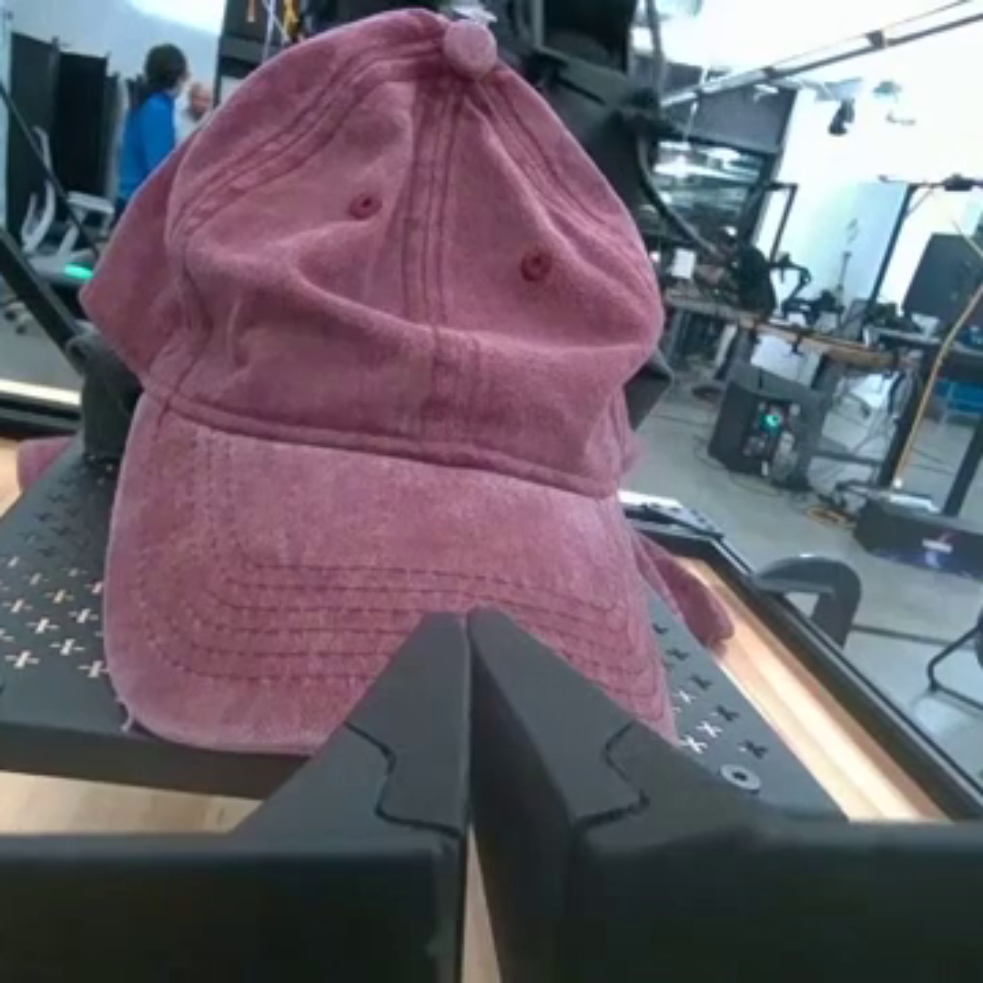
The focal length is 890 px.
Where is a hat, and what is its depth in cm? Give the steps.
Position in the image: (372, 298)
Endpoints: (145, 393), (636, 367)
Apparent size = √((636 - 145)² + (393 - 367)²) = 492 px
Physical size ≈ 13.3 cm
Depth = focal length × physical size / apparent size = 890 × 13.3 / 492 = 24.1 cm
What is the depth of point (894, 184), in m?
5.02
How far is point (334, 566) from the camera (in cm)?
18.6
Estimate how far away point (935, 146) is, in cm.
491.1
